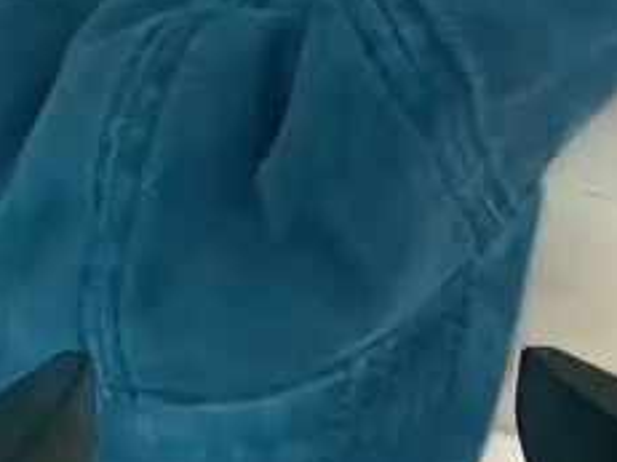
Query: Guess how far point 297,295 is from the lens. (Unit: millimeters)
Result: Its depth is about 172mm.
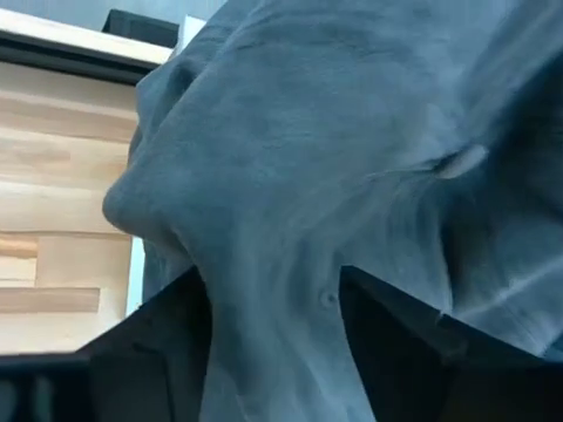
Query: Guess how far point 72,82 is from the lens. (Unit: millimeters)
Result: Its depth is about 358mm.
